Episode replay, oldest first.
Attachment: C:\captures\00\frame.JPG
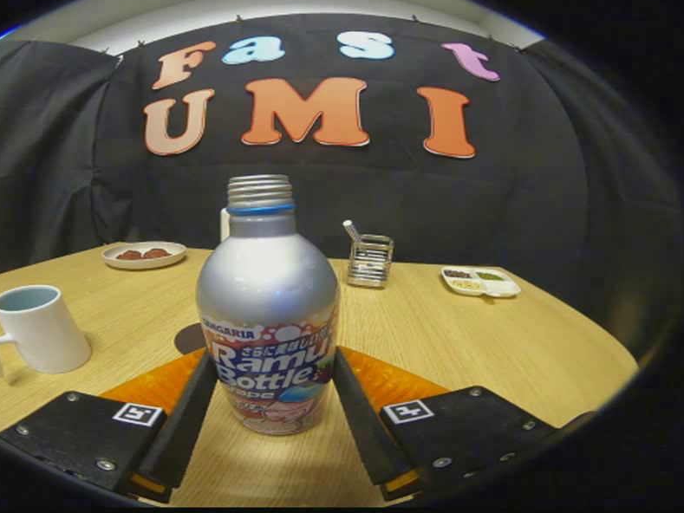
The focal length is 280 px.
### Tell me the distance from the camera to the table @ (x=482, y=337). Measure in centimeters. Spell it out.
Thirty-five centimetres

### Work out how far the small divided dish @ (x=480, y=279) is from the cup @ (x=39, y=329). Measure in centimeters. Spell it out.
Seventy-four centimetres

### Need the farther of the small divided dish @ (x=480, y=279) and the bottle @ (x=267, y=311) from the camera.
The small divided dish

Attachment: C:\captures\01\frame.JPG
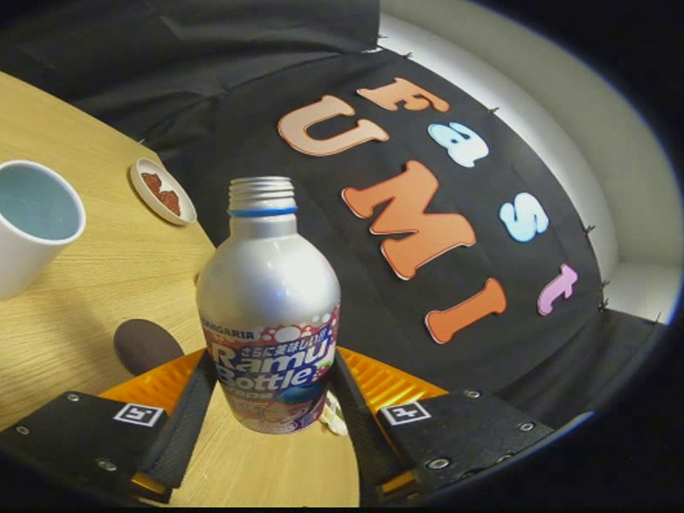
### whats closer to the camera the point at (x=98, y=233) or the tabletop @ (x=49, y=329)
The tabletop @ (x=49, y=329)

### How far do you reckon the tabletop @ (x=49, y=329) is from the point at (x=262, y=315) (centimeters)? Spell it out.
Twenty centimetres

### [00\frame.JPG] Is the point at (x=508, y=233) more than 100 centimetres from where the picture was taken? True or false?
False

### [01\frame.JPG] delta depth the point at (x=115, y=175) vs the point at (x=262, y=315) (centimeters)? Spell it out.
Twenty-five centimetres

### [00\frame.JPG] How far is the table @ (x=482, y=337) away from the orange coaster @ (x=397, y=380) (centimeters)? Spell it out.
Thirty centimetres

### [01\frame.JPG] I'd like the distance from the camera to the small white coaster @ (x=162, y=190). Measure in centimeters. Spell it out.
Forty-nine centimetres

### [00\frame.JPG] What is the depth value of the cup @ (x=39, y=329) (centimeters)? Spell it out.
Thirteen centimetres

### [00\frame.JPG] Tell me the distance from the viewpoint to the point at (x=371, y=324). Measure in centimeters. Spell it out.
Thirty-eight centimetres

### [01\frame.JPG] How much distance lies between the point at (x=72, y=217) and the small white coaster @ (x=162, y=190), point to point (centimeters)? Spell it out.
Forty-three centimetres

